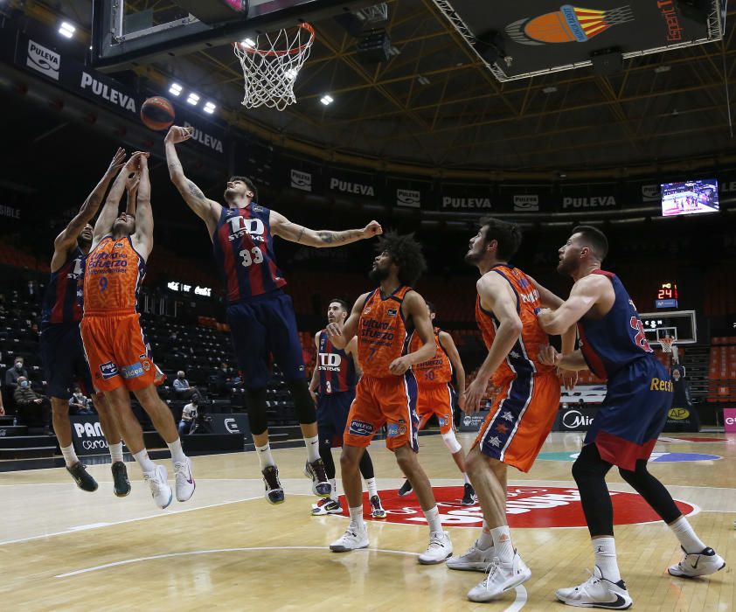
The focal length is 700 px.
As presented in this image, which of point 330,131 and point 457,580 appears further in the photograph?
point 330,131

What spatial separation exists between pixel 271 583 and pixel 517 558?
4.62 feet

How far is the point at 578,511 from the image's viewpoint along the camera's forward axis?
650 centimetres

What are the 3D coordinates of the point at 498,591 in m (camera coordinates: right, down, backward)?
(0.68, 1.48, -3.64)

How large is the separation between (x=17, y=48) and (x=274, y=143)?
10.9 metres

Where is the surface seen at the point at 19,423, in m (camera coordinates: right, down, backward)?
(-6.47, 2.18, -13.04)

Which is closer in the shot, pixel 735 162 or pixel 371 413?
pixel 371 413

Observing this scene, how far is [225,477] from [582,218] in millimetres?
23312

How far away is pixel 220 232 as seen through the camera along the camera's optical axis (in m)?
5.24

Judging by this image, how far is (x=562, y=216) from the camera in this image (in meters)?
28.9

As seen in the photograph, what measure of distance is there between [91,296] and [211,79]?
1810cm

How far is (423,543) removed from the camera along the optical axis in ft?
16.9

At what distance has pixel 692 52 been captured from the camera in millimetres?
20891

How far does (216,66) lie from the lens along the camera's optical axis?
21438 millimetres

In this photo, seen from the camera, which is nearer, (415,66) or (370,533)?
(370,533)

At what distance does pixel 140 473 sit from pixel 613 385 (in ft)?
26.7

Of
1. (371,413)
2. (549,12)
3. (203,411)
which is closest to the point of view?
(371,413)

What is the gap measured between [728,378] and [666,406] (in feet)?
81.5

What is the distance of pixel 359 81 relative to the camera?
23781 millimetres

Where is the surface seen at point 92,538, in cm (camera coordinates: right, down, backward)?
(-215, 182, -547)

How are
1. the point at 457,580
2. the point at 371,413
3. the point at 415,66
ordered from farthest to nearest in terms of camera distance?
the point at 415,66 > the point at 371,413 > the point at 457,580

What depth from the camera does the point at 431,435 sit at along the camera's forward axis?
2278 centimetres

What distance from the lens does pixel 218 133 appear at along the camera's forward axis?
2155cm
